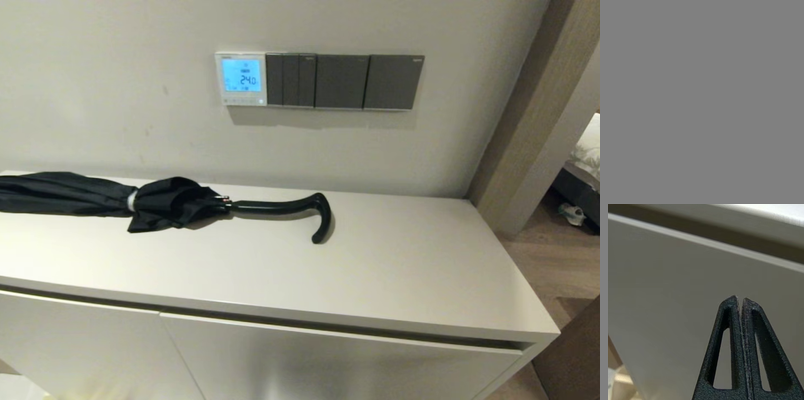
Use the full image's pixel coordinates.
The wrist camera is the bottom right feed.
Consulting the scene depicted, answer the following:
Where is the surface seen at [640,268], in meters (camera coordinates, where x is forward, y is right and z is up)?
(0.449, -0.104, 0.053)

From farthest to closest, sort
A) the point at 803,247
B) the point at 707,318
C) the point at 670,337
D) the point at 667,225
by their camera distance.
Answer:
the point at 670,337
the point at 707,318
the point at 667,225
the point at 803,247

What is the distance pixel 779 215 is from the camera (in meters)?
0.274

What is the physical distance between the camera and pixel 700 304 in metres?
0.433

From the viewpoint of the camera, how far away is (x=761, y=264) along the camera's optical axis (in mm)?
322

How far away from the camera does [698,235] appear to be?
349 mm

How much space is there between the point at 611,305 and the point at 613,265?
0.142 m

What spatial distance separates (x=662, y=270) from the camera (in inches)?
16.76

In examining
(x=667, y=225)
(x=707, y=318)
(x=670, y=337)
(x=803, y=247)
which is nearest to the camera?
(x=803, y=247)

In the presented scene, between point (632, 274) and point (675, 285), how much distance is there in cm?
9.0

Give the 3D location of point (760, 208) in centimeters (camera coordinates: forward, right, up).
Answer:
(28.1, 5.5, 9.5)

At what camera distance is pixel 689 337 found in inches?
20.39

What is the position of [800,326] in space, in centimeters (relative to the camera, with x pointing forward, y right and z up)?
(35.5, 12.3, -3.2)

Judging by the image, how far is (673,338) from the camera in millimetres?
554

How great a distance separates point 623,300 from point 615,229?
177mm

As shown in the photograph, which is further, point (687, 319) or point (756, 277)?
point (687, 319)

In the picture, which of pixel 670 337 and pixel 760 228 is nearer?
pixel 760 228

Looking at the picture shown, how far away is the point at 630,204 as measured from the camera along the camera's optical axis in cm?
36.8

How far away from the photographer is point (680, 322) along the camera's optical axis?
0.500 metres

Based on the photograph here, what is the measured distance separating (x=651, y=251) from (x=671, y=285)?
6.0cm

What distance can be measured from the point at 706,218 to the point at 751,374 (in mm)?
265
